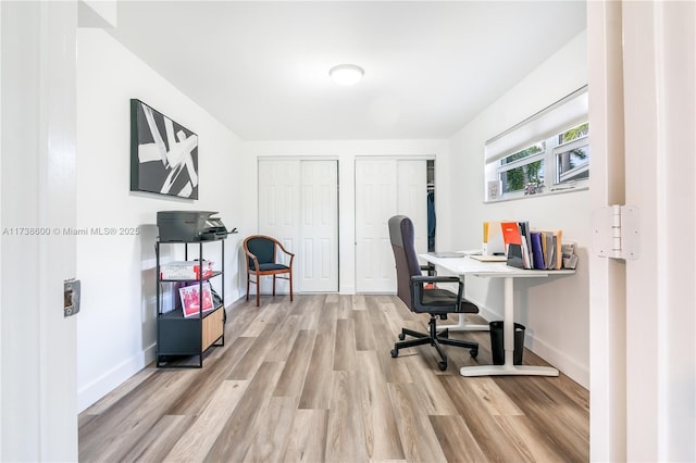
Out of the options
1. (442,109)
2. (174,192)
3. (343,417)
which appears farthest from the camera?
(442,109)

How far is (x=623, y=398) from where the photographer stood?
1.83 ft

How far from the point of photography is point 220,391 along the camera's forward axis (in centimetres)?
198

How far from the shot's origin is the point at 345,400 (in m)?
1.88

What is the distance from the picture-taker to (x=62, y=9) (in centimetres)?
60

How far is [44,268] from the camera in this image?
1.85 feet

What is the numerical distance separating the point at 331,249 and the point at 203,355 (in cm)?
258

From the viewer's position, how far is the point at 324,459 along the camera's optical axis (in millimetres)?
1410

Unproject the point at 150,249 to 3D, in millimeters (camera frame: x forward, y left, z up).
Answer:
(2465, 1620, -147)

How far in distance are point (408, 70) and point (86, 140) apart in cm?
237

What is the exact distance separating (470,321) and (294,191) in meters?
3.10

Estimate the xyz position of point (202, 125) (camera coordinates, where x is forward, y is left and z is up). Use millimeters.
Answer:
(3357, 1623, 1185)

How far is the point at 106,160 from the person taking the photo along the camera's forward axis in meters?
2.02

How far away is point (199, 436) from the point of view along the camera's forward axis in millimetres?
1565

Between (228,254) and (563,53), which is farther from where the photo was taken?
(228,254)

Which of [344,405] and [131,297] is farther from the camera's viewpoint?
[131,297]

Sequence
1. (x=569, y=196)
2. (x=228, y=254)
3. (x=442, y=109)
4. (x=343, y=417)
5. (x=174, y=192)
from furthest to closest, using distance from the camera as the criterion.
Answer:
(x=228, y=254)
(x=442, y=109)
(x=174, y=192)
(x=569, y=196)
(x=343, y=417)

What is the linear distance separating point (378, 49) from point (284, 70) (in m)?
0.82

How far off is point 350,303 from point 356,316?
23.5 inches

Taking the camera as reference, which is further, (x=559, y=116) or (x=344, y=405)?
(x=559, y=116)

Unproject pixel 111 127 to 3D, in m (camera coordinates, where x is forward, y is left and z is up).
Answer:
(2.06, 1.63, 0.71)

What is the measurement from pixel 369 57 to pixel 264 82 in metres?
1.01

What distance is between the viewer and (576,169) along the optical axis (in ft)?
7.08
